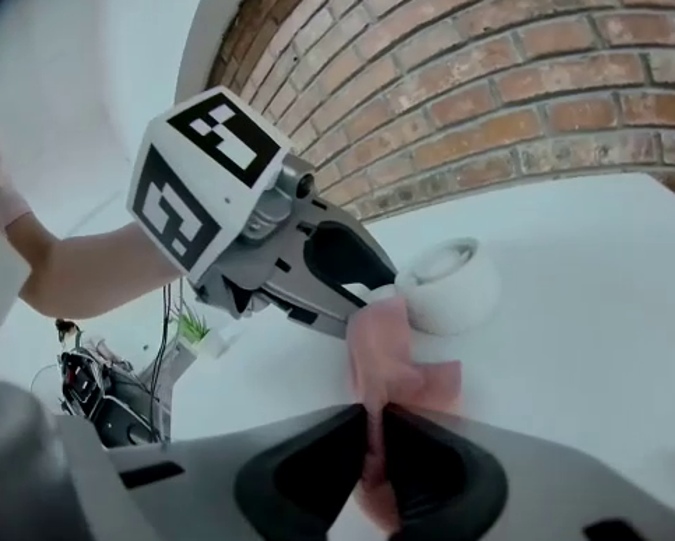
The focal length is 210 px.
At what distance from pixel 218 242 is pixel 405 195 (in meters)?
0.425

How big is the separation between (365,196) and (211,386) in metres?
0.501

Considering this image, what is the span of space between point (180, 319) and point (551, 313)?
51.3 centimetres

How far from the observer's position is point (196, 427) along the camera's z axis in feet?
0.697

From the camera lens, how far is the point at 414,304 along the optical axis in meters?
0.133

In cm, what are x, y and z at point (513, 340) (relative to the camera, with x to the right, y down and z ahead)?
(10.6, 4.1, 9.6)

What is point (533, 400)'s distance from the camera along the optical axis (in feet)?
0.205

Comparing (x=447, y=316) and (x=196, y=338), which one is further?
(x=196, y=338)

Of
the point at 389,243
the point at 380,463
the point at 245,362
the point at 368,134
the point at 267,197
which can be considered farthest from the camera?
the point at 368,134

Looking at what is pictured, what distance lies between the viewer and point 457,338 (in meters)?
0.123

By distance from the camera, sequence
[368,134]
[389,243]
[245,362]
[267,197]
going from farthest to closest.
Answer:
[368,134] → [389,243] → [245,362] → [267,197]

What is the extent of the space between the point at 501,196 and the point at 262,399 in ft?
1.421

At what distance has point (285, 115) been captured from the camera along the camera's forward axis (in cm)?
50.3

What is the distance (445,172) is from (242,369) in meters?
0.472

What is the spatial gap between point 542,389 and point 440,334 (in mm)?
76

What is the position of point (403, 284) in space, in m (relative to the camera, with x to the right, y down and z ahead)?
(0.045, 0.009, 0.140)

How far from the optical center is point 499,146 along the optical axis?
25.9 centimetres

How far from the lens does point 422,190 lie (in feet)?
1.323

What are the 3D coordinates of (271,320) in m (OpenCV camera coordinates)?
(-0.115, 0.085, 0.357)

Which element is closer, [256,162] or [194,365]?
[256,162]

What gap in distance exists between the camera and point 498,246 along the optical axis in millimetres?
180

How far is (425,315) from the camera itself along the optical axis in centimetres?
13.2

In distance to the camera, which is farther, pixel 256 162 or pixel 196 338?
pixel 196 338
